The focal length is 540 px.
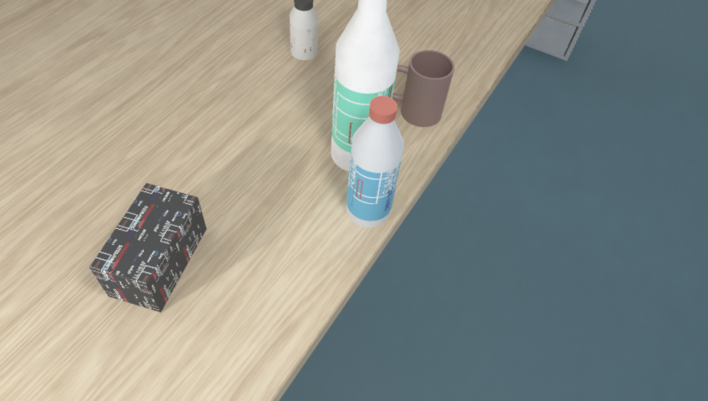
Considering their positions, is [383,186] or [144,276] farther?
[383,186]

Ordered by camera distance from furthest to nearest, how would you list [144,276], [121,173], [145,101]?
[145,101]
[121,173]
[144,276]

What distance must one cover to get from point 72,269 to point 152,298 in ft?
0.429

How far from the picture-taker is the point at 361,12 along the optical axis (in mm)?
591

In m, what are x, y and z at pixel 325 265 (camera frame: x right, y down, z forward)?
(-0.036, 0.081, 0.675)

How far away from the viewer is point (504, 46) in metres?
0.966

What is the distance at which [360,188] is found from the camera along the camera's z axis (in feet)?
2.146

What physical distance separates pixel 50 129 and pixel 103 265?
314 mm

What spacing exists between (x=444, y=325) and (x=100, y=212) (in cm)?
110.5

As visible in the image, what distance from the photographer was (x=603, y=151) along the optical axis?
2.027 meters

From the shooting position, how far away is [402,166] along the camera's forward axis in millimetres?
781

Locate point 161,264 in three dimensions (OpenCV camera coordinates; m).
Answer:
(-0.211, 0.070, 0.591)

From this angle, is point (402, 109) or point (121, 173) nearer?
point (121, 173)

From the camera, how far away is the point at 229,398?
57.2 cm

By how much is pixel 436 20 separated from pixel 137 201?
0.642 metres

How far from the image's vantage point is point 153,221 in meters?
0.615

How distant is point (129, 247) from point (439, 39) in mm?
642

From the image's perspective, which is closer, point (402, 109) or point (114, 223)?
point (114, 223)

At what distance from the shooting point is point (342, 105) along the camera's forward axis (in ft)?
2.225

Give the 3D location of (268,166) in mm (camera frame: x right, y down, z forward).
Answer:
(-121, -48, 764)

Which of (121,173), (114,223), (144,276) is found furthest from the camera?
(121,173)

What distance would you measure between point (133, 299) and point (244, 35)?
0.515m

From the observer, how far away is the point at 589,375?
1.505 m
